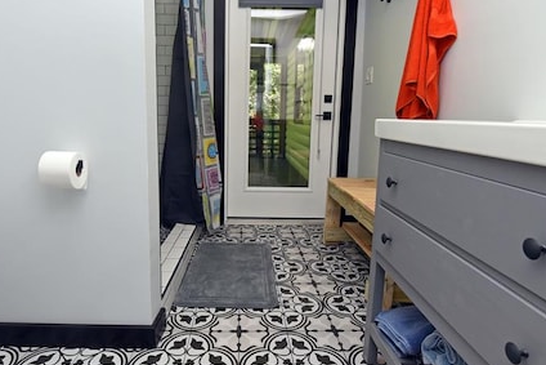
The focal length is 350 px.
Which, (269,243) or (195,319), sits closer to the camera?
(195,319)

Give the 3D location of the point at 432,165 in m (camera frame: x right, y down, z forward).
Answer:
(0.38, -0.04, 0.87)

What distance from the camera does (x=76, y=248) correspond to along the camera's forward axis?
1.20 m

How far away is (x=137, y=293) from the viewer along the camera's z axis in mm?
1249

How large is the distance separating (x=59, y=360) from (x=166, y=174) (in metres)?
1.37

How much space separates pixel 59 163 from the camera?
3.45 feet

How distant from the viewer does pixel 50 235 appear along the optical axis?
3.90 feet

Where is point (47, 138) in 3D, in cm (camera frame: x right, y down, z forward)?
(-75, -15, 112)

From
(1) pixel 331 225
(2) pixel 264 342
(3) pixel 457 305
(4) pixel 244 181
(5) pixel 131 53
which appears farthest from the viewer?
(4) pixel 244 181

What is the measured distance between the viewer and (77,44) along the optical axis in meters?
1.07

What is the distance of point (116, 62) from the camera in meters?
1.09

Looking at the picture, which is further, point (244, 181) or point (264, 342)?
point (244, 181)

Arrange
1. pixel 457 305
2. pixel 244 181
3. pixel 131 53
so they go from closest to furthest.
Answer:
1. pixel 457 305
2. pixel 131 53
3. pixel 244 181

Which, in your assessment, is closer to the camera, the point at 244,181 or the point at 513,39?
the point at 513,39

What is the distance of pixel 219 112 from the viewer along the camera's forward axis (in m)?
2.60

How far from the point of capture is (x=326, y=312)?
1.60 m

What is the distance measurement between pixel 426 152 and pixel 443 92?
0.85 m

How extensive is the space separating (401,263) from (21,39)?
1.34 m

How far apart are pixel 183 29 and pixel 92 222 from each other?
4.48 feet

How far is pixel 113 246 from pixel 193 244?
3.36 feet

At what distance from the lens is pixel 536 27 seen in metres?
1.12

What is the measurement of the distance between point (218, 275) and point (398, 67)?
1.52 metres

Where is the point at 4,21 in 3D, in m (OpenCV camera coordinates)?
(-0.85, -0.51, 1.04)
